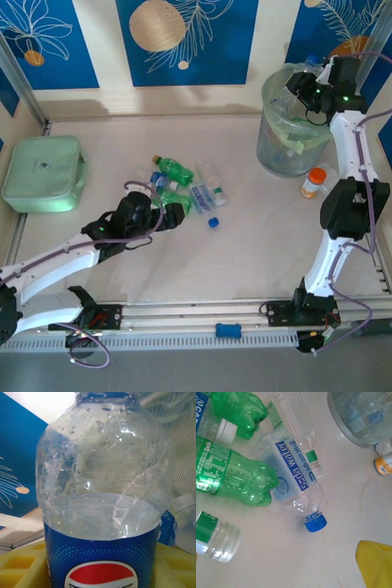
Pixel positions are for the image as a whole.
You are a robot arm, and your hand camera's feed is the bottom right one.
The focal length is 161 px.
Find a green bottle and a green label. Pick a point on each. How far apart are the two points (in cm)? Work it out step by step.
Green bottle: at (223, 471), depth ≈ 16.9 cm
Green label: at (203, 528), depth ≈ 15.3 cm
Difference in the image plane ≈ 5.8 cm
Depth difference = 16.9 − 15.3 = 1.6 cm
Straight-line distance = √(difference in the image plane² + depth difference²) = √(5.8² + 1.6²) = 6.0 cm
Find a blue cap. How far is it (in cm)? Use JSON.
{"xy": [316, 522], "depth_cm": 23.7}
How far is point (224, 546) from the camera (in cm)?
16.0
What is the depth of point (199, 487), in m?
0.171
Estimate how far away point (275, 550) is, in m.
0.235
